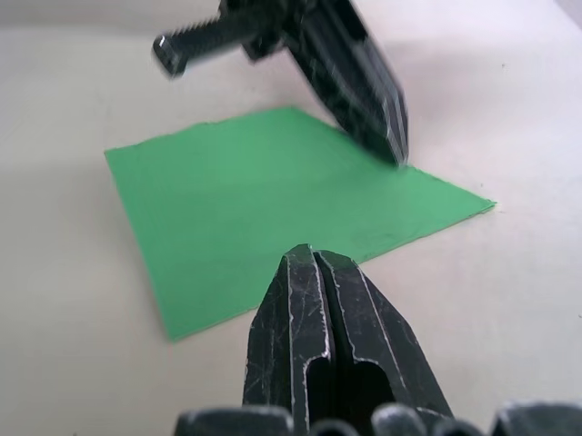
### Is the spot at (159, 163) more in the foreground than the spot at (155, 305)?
no

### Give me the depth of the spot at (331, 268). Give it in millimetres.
77 millimeters

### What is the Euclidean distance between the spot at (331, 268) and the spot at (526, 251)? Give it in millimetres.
124 millimeters

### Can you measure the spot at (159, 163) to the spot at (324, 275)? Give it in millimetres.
120 millimeters

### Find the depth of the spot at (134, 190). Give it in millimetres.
159 millimeters

